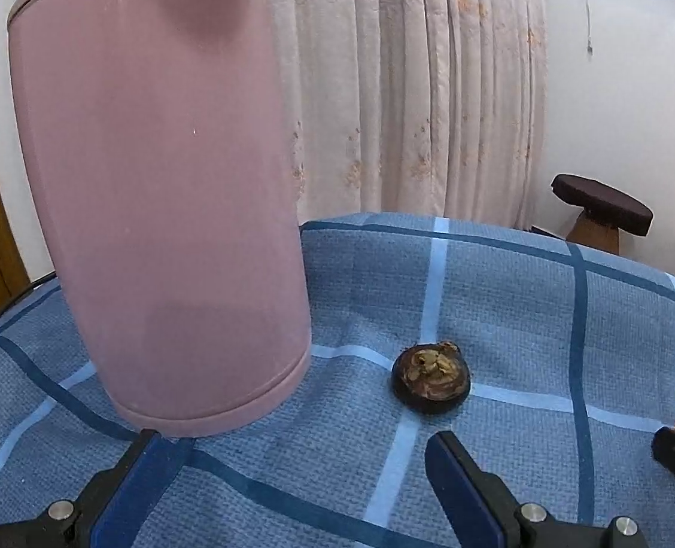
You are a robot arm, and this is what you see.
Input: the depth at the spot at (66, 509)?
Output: 2.1 inches
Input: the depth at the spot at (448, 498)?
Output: 3.4 inches
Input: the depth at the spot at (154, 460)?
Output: 3.4 inches
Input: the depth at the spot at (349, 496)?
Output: 5.5 inches
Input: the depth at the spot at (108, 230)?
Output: 4.7 inches
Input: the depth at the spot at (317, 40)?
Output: 35.0 inches
